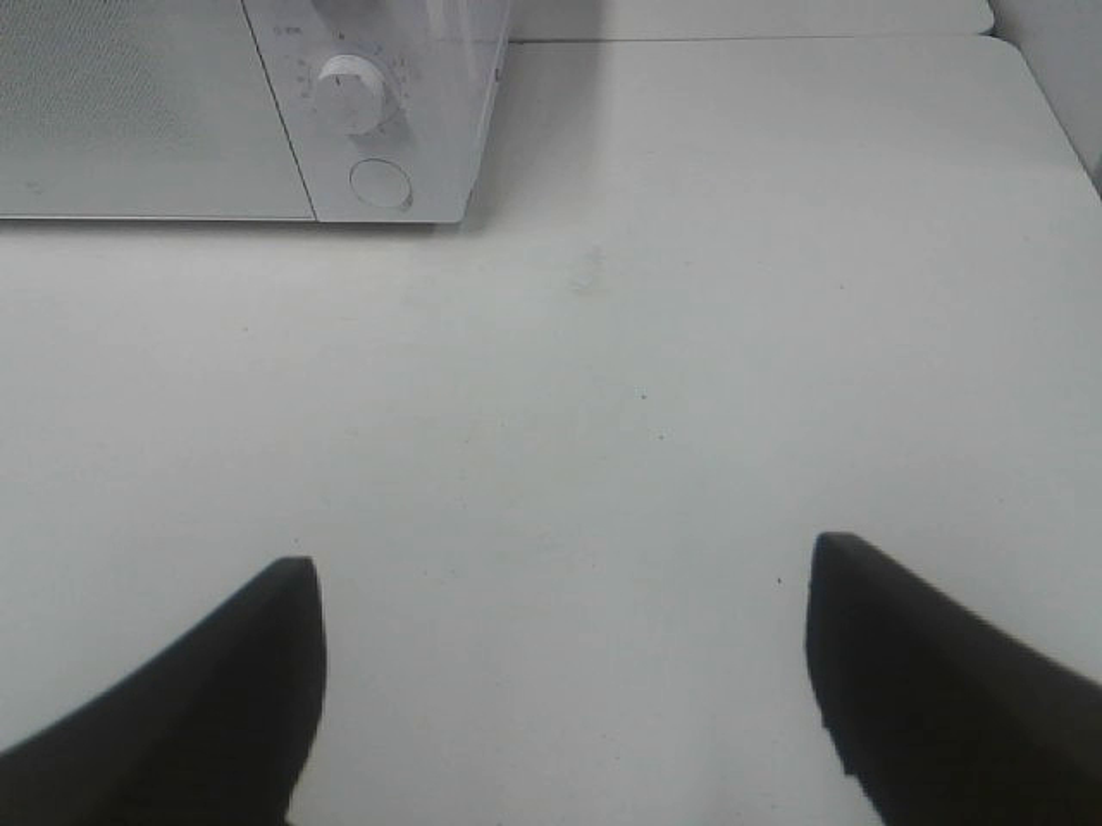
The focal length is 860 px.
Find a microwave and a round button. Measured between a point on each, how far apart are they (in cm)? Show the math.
Microwave: at (190, 110), depth: about 48.3 cm
Round button: at (381, 184), depth: about 51.1 cm
Difference across the image: about 10.6 cm
Depth difference = 51.1 - 48.3 = 2.8 cm
Straight-line distance = sqrt(difference across the image^2 + depth difference^2) = sqrt(10.6^2 + 2.8^2) = 11.0 cm
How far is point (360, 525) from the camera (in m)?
0.41
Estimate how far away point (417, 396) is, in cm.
46.3
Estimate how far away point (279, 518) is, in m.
0.42
